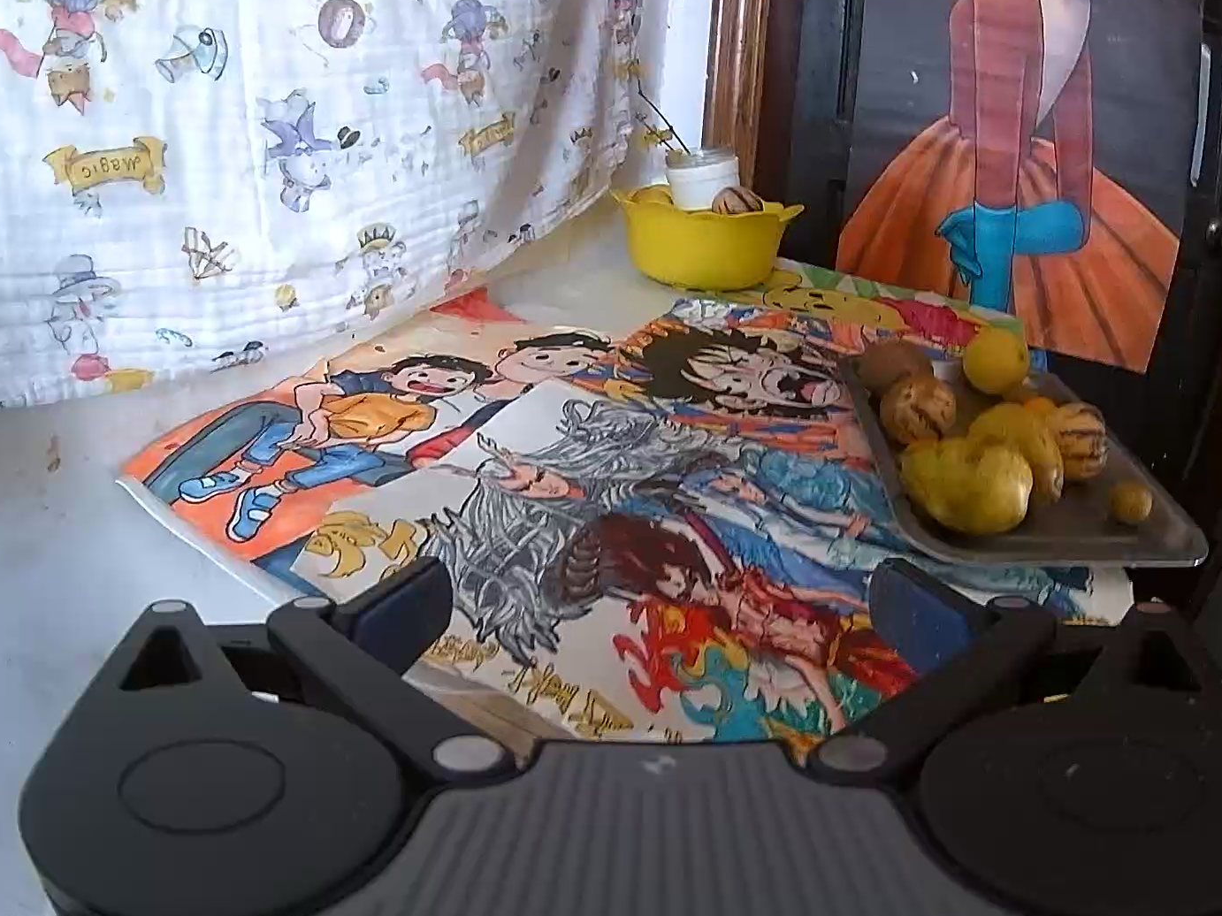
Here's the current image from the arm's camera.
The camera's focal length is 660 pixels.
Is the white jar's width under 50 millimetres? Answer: no
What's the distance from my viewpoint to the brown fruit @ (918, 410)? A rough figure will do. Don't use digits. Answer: three hundred eighty-eight millimetres
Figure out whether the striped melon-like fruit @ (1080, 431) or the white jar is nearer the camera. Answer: the striped melon-like fruit
